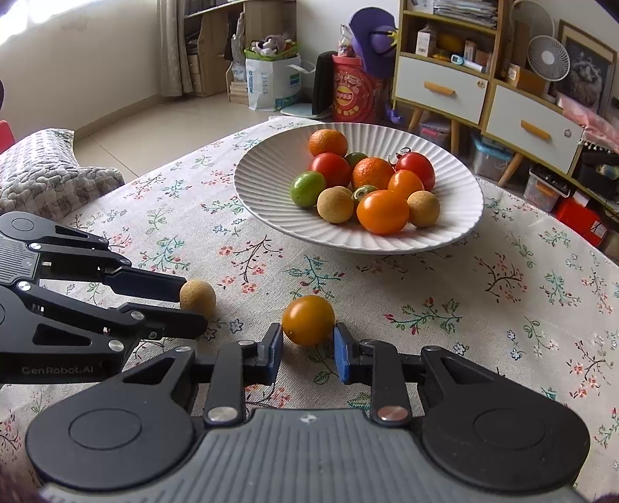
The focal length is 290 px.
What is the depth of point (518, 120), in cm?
70.1
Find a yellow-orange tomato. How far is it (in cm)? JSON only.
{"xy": [308, 320], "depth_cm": 13.5}
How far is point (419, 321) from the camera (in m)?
0.168
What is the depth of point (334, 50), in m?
1.241
